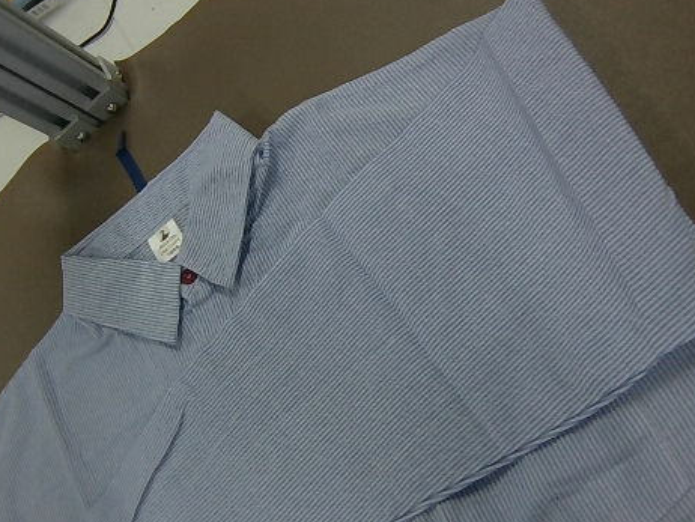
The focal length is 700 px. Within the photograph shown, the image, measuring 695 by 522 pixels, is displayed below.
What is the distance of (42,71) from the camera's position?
1.541 ft

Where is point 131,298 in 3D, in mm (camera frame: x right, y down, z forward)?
(-152, 26, 488)

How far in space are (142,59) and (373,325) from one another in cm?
28.6

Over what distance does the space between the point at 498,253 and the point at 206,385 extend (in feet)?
0.668

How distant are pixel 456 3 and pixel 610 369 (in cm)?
24.0

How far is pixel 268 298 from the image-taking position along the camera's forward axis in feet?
1.445

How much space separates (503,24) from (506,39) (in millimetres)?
10

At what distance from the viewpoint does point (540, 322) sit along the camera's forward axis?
1.199ft

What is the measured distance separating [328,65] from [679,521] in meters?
0.334

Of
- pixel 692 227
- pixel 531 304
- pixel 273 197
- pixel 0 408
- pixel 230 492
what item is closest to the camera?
pixel 692 227

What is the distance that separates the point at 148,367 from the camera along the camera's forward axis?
1.552 feet

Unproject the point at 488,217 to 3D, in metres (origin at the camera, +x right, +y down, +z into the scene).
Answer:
(0.079, -0.024, 0.392)

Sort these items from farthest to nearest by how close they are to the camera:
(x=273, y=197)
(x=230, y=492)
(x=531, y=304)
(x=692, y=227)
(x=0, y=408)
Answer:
(x=0, y=408), (x=273, y=197), (x=230, y=492), (x=531, y=304), (x=692, y=227)

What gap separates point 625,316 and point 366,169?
6.89 inches

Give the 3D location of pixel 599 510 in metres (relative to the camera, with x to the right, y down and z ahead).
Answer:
(0.122, 0.121, 0.336)

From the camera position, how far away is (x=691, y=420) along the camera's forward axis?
13.01 inches

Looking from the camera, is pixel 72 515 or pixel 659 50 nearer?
pixel 659 50

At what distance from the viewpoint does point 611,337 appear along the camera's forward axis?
343 mm

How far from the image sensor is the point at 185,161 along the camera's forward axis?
0.495 metres

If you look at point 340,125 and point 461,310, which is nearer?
point 461,310

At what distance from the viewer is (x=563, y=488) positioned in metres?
0.343

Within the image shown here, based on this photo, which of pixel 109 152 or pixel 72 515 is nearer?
pixel 72 515

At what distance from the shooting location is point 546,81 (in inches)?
15.17
